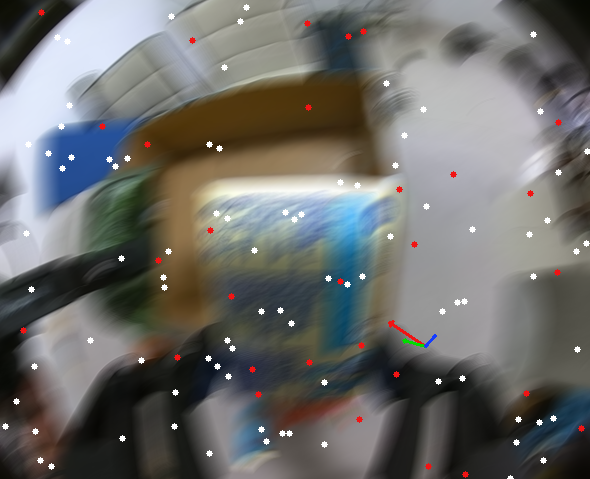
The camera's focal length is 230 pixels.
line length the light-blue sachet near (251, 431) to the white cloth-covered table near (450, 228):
32.0 cm
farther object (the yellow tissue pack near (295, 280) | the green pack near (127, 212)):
the green pack
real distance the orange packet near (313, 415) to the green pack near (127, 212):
26.3 cm
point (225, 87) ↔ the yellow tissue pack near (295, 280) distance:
87.5 cm
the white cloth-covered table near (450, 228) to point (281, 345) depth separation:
11.5 cm
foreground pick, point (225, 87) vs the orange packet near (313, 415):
the orange packet near (313, 415)
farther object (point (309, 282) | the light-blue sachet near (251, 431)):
the light-blue sachet near (251, 431)
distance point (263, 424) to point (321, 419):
7.3 cm
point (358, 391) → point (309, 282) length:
6.0 cm
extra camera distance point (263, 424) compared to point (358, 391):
13.0 cm
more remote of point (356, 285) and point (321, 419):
point (321, 419)
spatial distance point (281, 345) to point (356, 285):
3.5 cm
